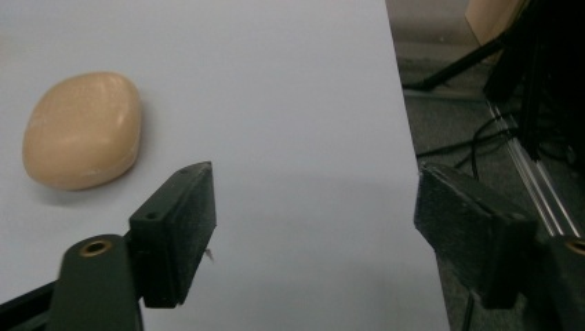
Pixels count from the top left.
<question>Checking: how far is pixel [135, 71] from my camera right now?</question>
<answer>Estimated at 23.8 cm.</answer>
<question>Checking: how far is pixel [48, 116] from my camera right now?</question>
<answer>Estimated at 15.5 cm.</answer>
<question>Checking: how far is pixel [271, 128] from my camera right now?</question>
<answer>Estimated at 18.0 cm.</answer>
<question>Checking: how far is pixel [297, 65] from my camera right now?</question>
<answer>Estimated at 22.9 cm.</answer>
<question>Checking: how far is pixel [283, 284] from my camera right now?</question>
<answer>Estimated at 11.6 cm.</answer>
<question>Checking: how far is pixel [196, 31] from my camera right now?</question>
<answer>Estimated at 28.4 cm.</answer>
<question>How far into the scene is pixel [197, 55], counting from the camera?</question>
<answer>About 24.9 cm from the camera.</answer>
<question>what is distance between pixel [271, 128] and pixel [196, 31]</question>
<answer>About 16.8 cm apart.</answer>
